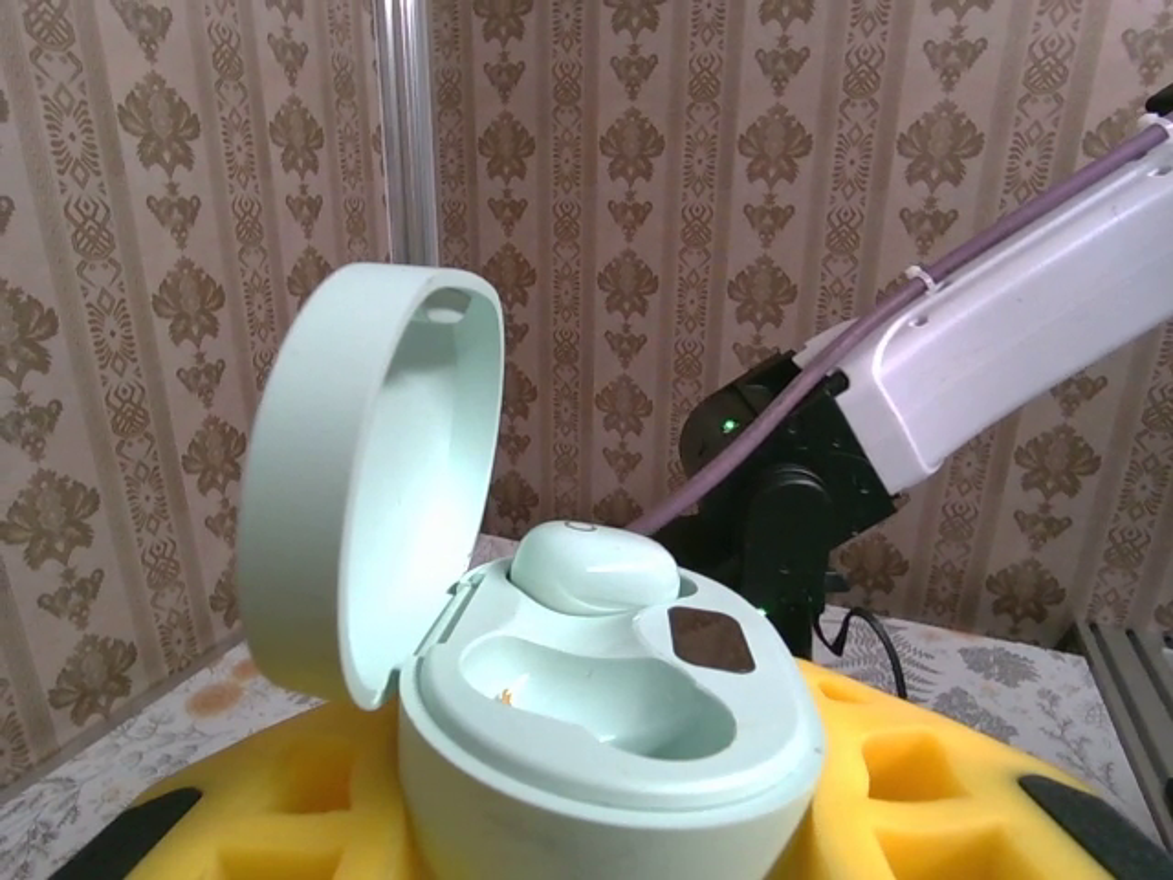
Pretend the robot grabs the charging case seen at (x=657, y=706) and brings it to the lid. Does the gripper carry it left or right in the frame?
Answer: Left
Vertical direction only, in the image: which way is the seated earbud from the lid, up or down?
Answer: Down
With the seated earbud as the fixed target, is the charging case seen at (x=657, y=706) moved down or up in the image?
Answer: Up
